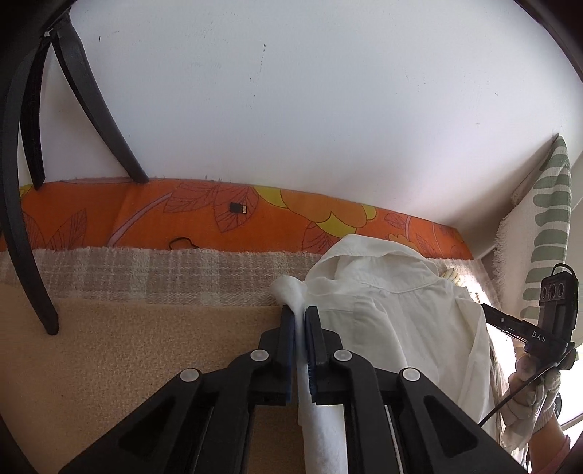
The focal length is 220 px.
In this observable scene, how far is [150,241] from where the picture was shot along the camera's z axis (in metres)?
0.131

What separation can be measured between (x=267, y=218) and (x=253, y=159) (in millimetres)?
54

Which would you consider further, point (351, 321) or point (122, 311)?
point (351, 321)

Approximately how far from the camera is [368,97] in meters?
0.147

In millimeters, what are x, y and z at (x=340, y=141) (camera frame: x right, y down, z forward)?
(42, -101, 185)

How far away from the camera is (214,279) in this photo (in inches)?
5.19

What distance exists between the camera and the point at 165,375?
0.286 ft

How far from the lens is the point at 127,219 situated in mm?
131

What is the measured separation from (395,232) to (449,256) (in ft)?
0.455

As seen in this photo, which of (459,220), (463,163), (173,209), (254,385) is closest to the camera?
(254,385)

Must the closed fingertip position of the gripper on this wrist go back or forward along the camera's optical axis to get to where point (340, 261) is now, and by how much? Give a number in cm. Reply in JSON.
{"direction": "forward", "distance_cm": 2.7}

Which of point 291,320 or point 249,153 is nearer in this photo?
point 291,320

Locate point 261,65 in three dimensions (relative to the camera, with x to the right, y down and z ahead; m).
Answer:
(-0.022, -0.126, 0.111)

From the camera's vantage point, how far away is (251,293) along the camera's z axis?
0.137 m

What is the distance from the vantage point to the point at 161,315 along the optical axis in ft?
0.342

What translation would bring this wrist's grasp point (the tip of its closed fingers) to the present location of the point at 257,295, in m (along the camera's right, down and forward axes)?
(-0.023, -0.007, 0.008)

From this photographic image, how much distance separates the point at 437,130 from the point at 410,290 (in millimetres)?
178

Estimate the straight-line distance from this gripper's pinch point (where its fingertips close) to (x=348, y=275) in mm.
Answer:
46

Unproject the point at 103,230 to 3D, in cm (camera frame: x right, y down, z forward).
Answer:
(-13.7, -1.5, 11.6)

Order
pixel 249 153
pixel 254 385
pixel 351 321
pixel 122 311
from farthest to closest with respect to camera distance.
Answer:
pixel 249 153 > pixel 351 321 > pixel 122 311 > pixel 254 385

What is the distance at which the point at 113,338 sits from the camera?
8.4 cm

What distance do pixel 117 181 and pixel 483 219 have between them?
26.63 inches

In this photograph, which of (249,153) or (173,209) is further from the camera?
(249,153)

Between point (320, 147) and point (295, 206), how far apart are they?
0.061 m

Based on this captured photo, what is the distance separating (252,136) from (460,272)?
342 mm

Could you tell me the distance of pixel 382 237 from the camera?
246 millimetres

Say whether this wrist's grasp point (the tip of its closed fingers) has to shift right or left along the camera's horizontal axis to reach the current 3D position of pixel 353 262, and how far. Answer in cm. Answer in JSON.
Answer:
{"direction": "right", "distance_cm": 4.4}
